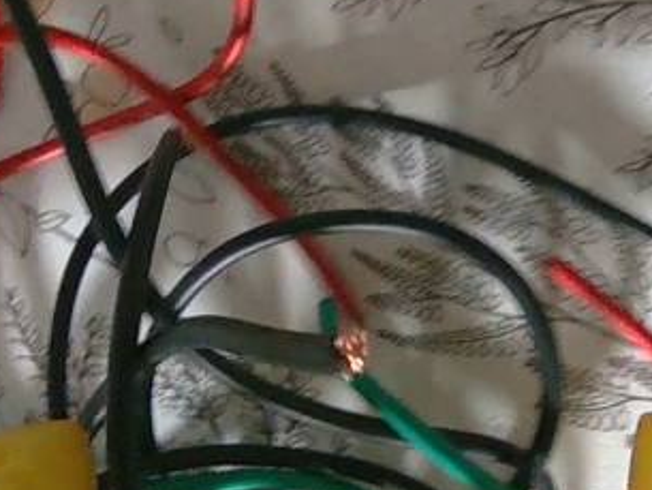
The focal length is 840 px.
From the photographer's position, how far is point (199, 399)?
148mm

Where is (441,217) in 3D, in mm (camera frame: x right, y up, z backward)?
(19, 5, -139)

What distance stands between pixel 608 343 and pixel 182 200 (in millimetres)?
75

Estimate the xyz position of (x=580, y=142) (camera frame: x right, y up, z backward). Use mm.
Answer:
(42, 17, -135)

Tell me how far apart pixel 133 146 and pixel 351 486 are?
0.222 feet

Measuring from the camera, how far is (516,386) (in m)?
0.14

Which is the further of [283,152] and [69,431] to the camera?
[283,152]

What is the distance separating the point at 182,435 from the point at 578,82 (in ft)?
0.29

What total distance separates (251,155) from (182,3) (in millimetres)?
29

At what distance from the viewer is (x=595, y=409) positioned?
0.14 meters

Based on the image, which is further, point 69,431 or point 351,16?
point 351,16

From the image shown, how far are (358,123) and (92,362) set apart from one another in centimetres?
6.2

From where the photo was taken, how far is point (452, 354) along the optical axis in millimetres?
141

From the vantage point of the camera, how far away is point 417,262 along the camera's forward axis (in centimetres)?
14.1

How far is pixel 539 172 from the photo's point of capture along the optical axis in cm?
13.6

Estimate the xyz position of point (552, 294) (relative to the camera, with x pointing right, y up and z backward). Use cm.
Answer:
(3.7, -0.8, -13.8)

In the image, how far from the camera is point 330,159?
0.464 feet

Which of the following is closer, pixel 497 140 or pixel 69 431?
pixel 69 431

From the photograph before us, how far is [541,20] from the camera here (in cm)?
13.4

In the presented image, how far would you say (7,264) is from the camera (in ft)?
0.50

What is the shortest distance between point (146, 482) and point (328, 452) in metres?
0.03
